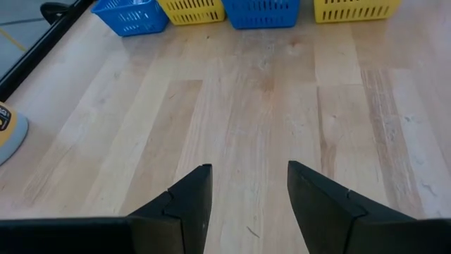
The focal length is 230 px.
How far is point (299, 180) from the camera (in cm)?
9.0
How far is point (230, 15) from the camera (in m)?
0.316
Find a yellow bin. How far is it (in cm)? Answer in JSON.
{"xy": [334, 10], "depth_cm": 28.2}
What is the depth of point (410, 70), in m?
0.235
